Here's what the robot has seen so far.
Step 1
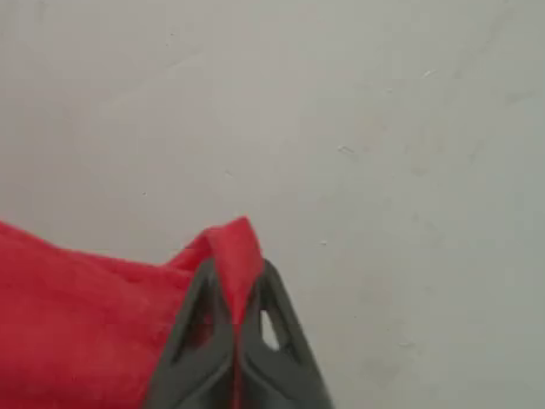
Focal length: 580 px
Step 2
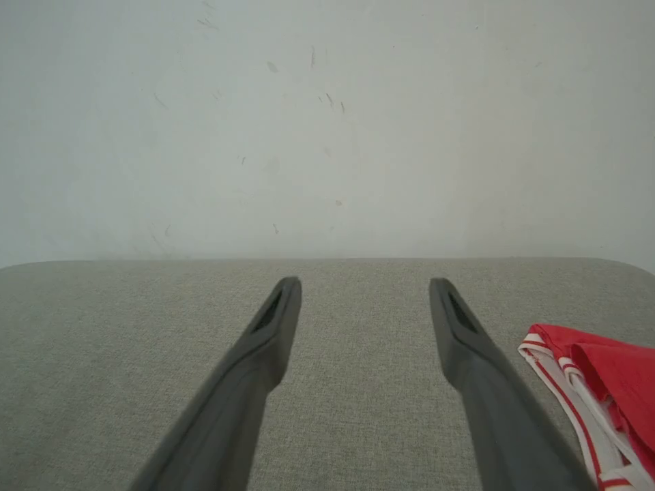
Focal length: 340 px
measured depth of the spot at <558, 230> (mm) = 514
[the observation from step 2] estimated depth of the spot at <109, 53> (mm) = 557
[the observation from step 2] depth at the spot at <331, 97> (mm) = 506
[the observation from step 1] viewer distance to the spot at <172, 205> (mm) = 334
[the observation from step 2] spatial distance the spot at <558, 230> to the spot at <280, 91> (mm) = 497
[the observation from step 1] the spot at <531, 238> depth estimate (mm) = 333
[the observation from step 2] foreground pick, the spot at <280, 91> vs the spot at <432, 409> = spot at <432, 409>
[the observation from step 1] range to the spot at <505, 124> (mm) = 300
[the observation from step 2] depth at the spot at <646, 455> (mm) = 166
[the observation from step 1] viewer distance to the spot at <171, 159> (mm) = 320
